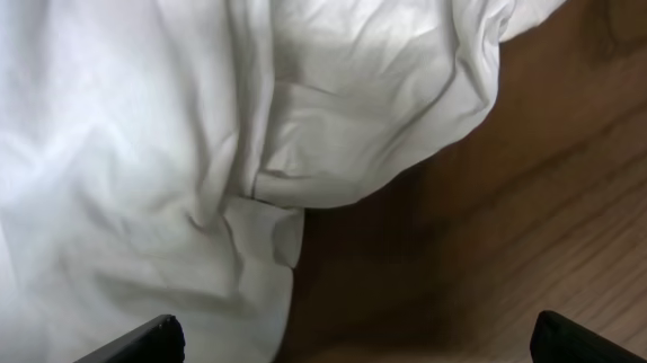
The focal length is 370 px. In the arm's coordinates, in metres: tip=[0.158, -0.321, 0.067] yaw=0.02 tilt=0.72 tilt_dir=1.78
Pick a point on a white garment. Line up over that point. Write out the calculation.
White garment: pixel (191, 114)
Where the gripper would land: (374, 316)
Offset right in the image ≈ -0.081 m
Offset up in the image ≈ 0.091 m
Image right, in the arm's axes = (cos(yaw), sin(yaw)) = (cos(0.02), sin(0.02)) = (1.000, 0.020)
Image up, in the arm's axes = (-sin(yaw), cos(yaw)) = (-0.020, 1.000)
Move = offset right · image right + offset up · image up = -0.081 · (1.000, 0.020) + 0.091 · (-0.020, 1.000) = (-0.083, 0.089) m
Target = tip + move = (0.158, -0.321) + (-0.083, 0.089) = (0.075, -0.232) m
Distance to move = √((-0.083)² + 0.089²) = 0.122 m
Lined up before the move (within 0.02 m)? 0.122 ≥ 0.02, so no
